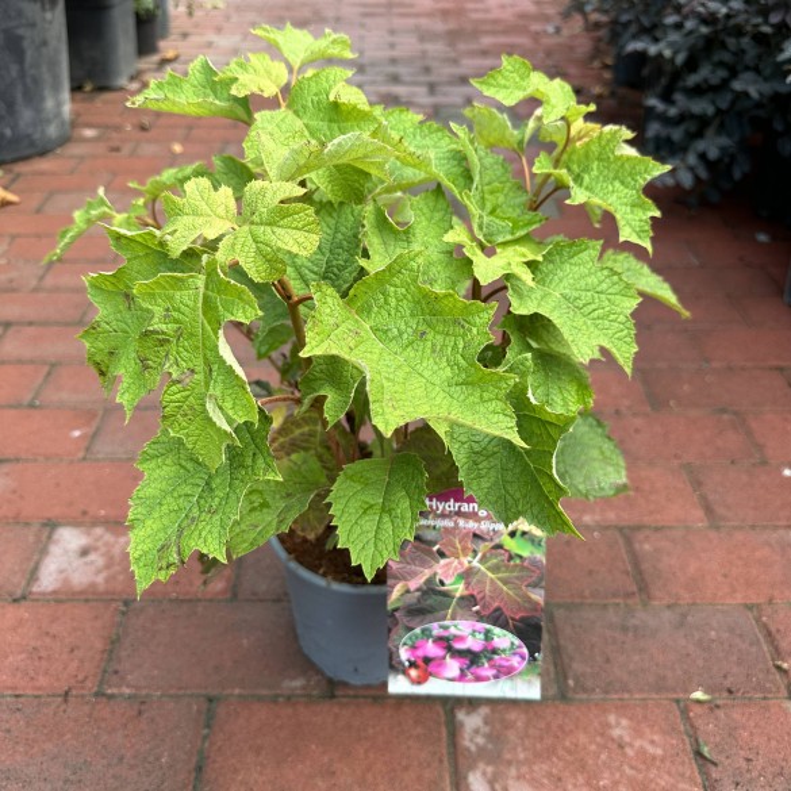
The z-distance from the camera to the gray plastic pot at column 338, row 624 is 127 cm.
A straight line from the gray plastic pot at column 338, row 624 to the lobed leaf at column 414, row 350 would be 41 cm long.
A string stretched from the pot rim at column 321, row 579 to the point at column 680, row 459 would measure 56 cm.
The depth of the point at column 680, row 459 exceeds that of the plant label tag at column 465, row 605 by 43 cm.
The pot rim at column 321, row 579 sits 123 cm from the camera.
Seen from the camera, the lobed leaf at column 414, row 350 lies at a depth of 94 cm.
